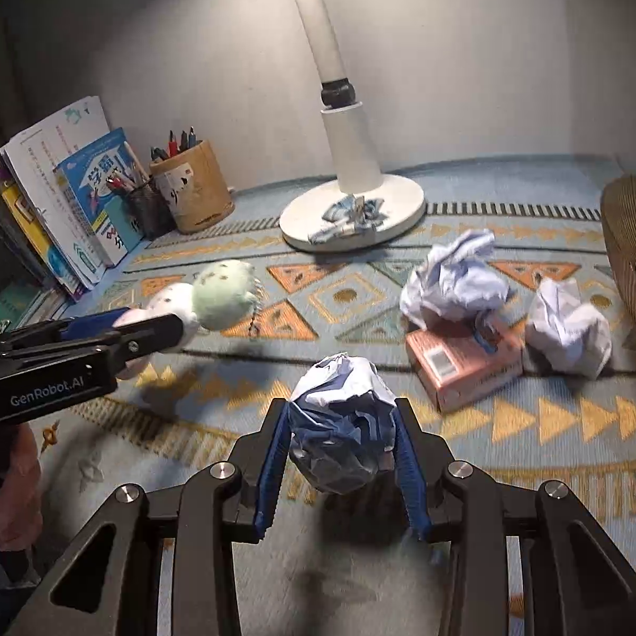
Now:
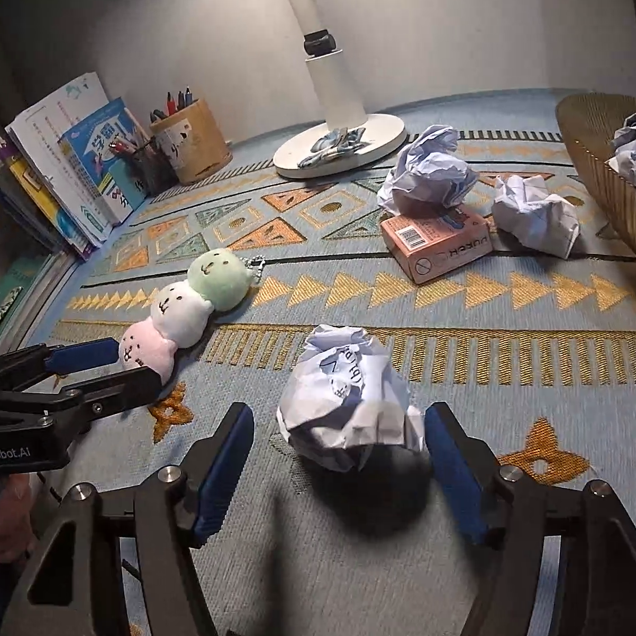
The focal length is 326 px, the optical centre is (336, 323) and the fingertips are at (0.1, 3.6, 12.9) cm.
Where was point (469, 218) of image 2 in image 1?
[502, 339]
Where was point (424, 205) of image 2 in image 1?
[455, 323]
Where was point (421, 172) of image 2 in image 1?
[459, 297]
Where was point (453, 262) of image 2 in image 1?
[482, 389]
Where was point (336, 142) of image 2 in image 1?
[351, 214]
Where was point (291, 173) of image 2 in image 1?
[300, 244]
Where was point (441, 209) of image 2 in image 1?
[473, 326]
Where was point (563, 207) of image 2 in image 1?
[598, 326]
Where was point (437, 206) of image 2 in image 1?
[469, 322]
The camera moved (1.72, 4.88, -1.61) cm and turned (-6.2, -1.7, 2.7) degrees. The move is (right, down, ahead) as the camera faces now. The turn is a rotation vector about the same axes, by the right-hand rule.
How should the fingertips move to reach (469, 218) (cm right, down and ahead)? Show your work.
In image 1: (502, 339)
Lens distortion: too large to triangulate
Depth ~ 17.4 cm
Right of the camera ~ 7.8 cm
Down from the camera ~ -6.2 cm
From the fingertips = (right, down, depth) - fingertips = (7.8, -6.2, 17.4) - (0.1, 3.6, 12.9) = (7.7, -9.8, 4.5) cm
Between the fingers? no
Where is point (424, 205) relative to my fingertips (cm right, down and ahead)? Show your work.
In image 1: (455, 323)
Lens distortion: too large to triangulate
Depth ~ 18.9 cm
Right of the camera ~ 5.4 cm
Down from the camera ~ -7.4 cm
From the fingertips = (right, down, depth) - fingertips = (5.4, -7.4, 18.9) - (0.1, 3.6, 12.9) = (5.3, -11.0, 6.0) cm
Between the fingers? no
